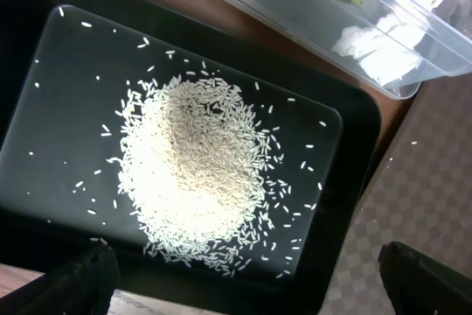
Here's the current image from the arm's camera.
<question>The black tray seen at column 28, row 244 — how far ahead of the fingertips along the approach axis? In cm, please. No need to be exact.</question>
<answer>8 centimeters</answer>
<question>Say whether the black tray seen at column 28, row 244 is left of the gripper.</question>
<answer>yes</answer>
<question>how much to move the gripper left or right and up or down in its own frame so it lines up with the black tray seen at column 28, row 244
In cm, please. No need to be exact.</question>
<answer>left by 16 centimeters / down by 7 centimeters</answer>
